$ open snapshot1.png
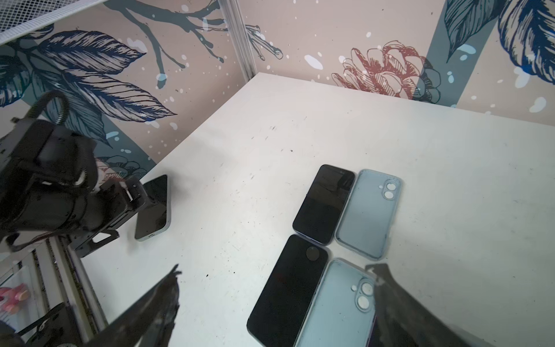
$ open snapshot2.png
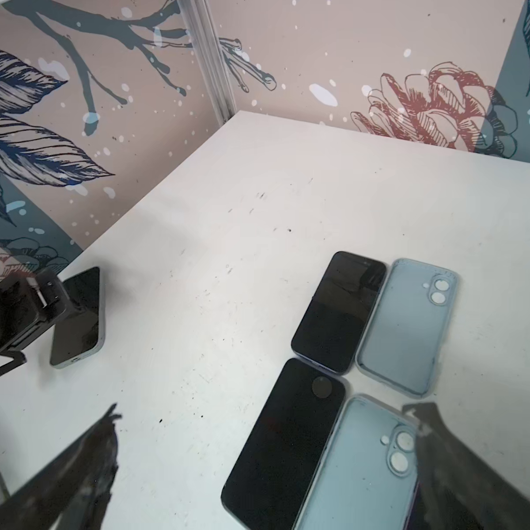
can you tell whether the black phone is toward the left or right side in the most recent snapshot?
Left

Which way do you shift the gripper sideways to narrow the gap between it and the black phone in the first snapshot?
Left

